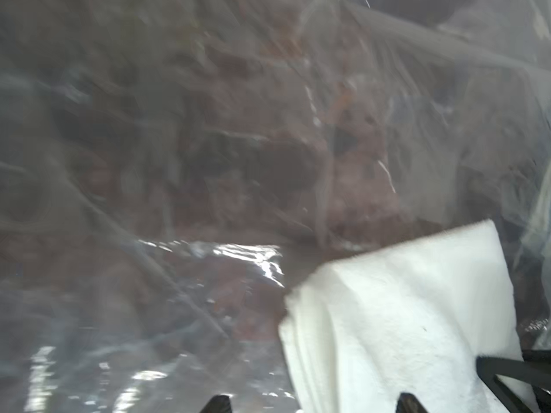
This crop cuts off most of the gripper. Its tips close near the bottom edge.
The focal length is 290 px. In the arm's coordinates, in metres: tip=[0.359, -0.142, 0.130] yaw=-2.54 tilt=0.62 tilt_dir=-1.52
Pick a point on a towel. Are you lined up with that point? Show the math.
Towel: at (395, 308)
Going straight down, the gripper lands at: (256, 328)
Offset right in the picture ≈ 0.092 m
Offset up in the picture ≈ 0.012 m
Picture right, in the arm's axes = (cos(yaw), sin(yaw)) = (cos(-2.54), sin(-2.54)) = (-0.824, -0.566)
Picture up, in the arm's axes = (-sin(yaw), cos(yaw)) = (0.566, -0.824)
Move = offset right · picture right + offset up · picture up = 0.092 · (-0.824, -0.566) + 0.012 · (0.566, -0.824) = (-0.069, -0.062) m
Goal = tip + move = (0.359, -0.142) + (-0.069, -0.062) = (0.290, -0.204) m
Distance to move = √((-0.069)² + (-0.062)²) = 0.093 m
Lined up (within 0.02 m)? 0.093 ≥ 0.02, so no
